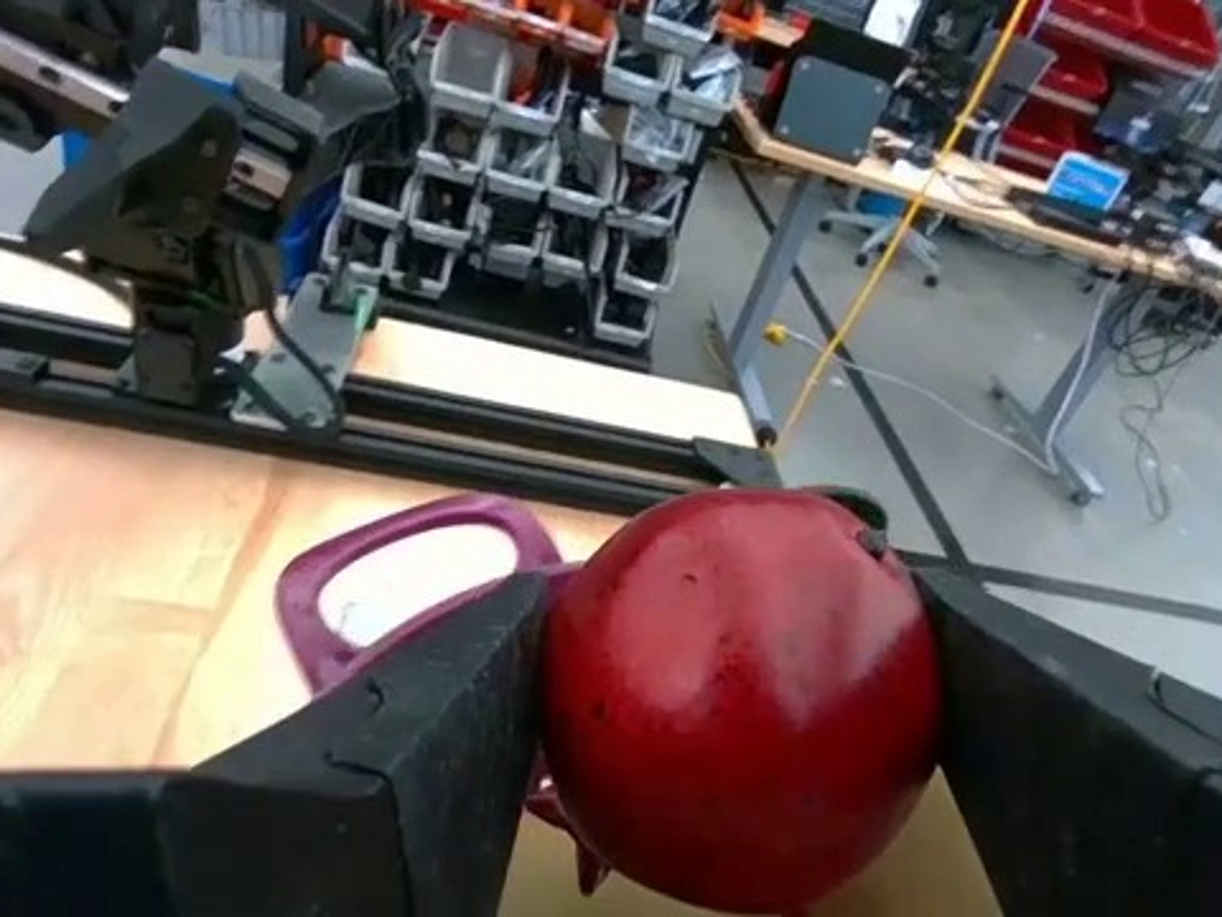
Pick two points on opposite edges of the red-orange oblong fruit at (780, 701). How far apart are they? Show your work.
Physical size: about 4.4 cm
Edges: (546, 701), (938, 701)
Size in pixels = 938 - 546 = 392 px
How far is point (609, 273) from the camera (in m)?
2.171
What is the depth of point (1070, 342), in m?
3.944
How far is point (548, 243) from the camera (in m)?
2.113
